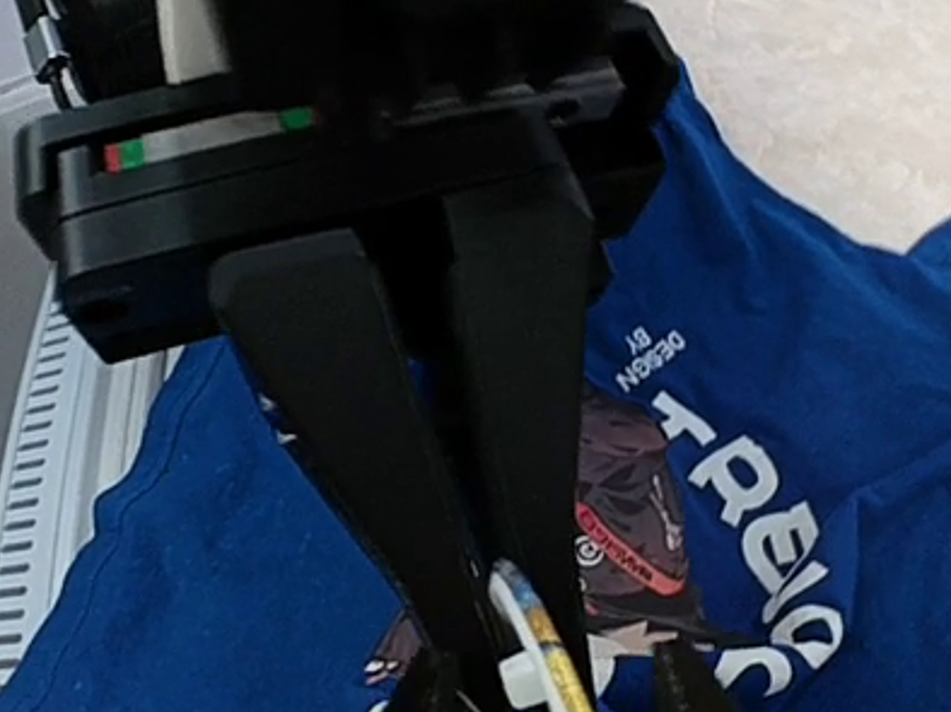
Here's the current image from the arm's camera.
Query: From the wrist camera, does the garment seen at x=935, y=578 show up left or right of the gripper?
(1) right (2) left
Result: 1
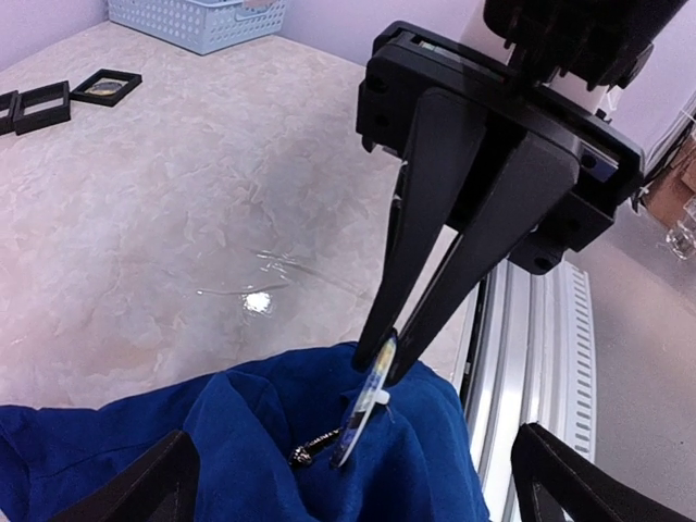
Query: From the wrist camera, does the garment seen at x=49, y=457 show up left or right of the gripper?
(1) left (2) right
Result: 1
